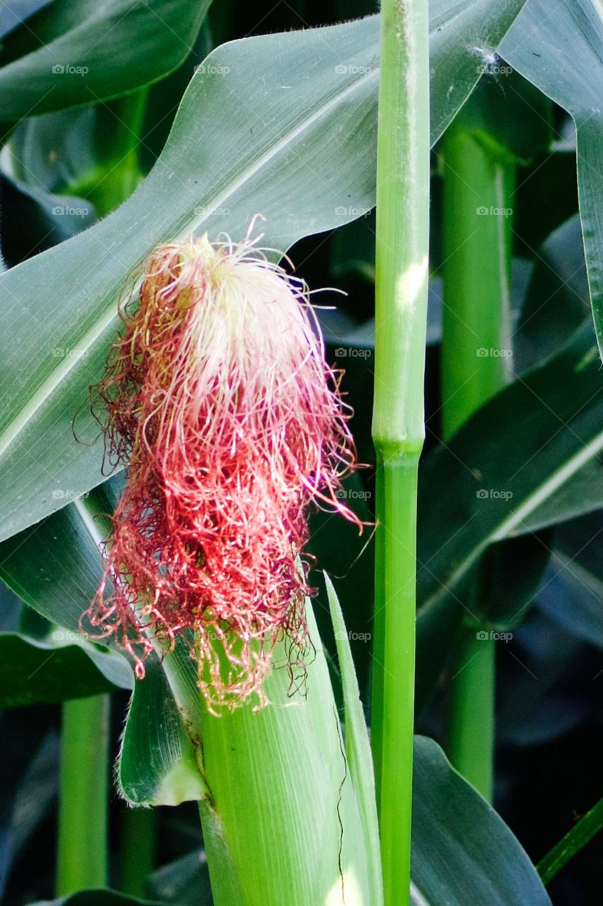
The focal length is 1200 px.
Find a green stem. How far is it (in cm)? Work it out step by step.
Location: (474, 384)
Edges: (469, 102), (474, 781)
Apparent size = √((474 - 469)² + (781 - 102)²) = 679 px
Actual size ≈ 29.1 cm
Distance from the camera = focal length × actual size / apparent size = 1200 × 29.1 / 679 = 51.4 cm
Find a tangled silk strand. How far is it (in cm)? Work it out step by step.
Location: (218, 465)
Edges: (207, 701), (229, 243)
Apparent size = √((229 - 207)² + (701 - 243)²) = 459 px
Actual size ≈ 13.0 cm
Distance from the camera = focal length × actual size / apparent size = 1200 × 13.0 / 459 = 34.0 cm
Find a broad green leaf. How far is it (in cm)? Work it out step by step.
Location: (464, 844)
Edges: (415, 742), (502, 905)
Apparent size = √((502 - 415)² + (905 - 742)²) = 185 px
Actual size ≈ 7.0 cm
Distance from the camera = focal length × actual size / apparent size = 1200 × 7.0 / 185 = 45.4 cm
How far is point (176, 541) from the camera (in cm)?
34.4
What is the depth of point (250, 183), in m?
0.401
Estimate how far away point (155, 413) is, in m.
0.342
